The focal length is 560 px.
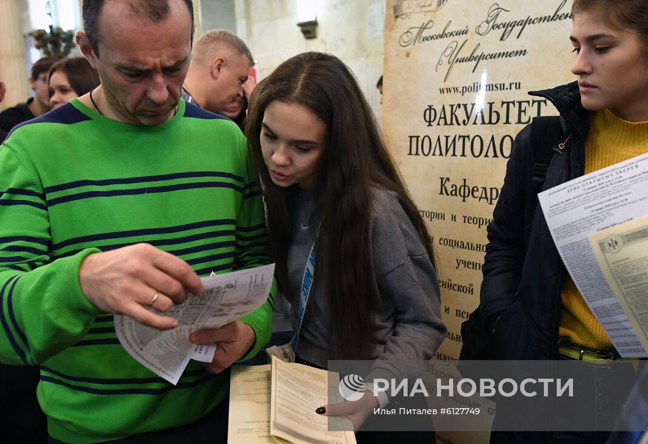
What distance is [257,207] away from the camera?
1405 millimetres

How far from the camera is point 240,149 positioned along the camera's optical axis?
136cm

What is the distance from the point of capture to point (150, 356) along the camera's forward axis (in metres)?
1.07

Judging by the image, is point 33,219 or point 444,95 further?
point 444,95

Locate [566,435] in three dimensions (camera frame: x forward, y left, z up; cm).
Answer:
(137, -59, -52)

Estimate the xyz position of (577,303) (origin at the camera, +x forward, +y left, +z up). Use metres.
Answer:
(1.37, -0.62, -0.20)

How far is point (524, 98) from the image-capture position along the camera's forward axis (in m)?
2.05

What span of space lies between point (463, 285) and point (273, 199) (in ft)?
3.65

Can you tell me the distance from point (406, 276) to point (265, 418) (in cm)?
52

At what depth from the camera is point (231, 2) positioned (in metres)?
12.0

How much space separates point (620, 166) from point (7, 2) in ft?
40.7

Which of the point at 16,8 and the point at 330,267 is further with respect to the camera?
the point at 16,8

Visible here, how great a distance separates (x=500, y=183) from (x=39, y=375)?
1.90 m

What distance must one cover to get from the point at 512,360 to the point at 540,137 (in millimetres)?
574

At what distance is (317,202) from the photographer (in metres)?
1.56

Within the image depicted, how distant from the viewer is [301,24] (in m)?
6.22

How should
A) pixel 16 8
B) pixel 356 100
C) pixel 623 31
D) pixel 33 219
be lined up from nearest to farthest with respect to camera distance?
pixel 33 219
pixel 623 31
pixel 356 100
pixel 16 8

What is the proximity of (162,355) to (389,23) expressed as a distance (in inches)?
78.1

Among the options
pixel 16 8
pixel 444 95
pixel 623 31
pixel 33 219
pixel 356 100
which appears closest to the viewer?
pixel 33 219

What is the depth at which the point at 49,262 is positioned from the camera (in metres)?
1.09

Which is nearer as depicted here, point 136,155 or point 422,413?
point 136,155

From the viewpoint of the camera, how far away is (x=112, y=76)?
3.66 feet

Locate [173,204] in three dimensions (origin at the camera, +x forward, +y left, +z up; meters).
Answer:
(1.19, 0.32, 0.04)
